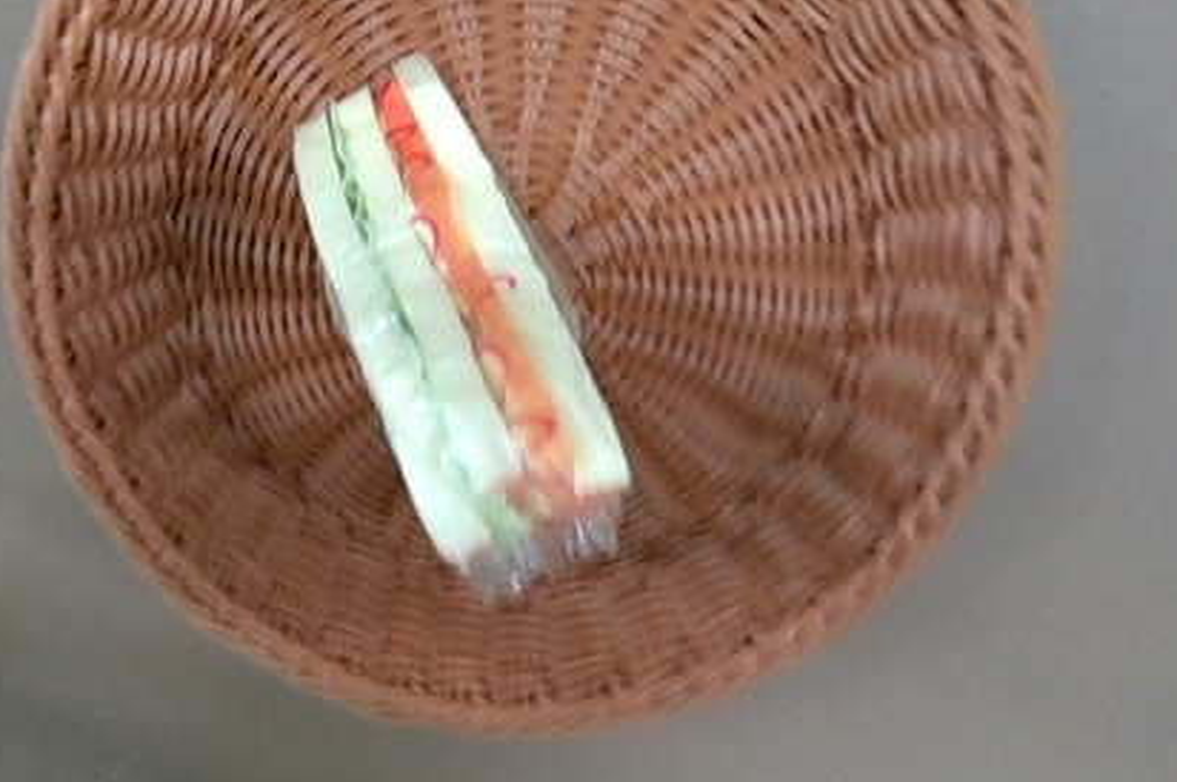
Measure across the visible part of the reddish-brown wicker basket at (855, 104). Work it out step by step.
True size ≈ 29.0 cm
Edges: (4, 246), (1055, 246)
Size in the image = 1055 - 4 = 1051 px
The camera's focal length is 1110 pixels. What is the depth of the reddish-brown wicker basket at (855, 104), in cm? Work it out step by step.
Distance from the camera = focal length · true size / size in the image = 1110 · 29.0 / 1051 = 30.6 cm
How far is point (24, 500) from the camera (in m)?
0.400
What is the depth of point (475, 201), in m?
0.282
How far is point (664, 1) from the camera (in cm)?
32.4
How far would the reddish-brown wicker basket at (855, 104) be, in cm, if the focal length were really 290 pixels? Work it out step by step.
Distance from the camera = focal length · true size / size in the image = 290 · 29.0 / 1051 = 8.0 cm
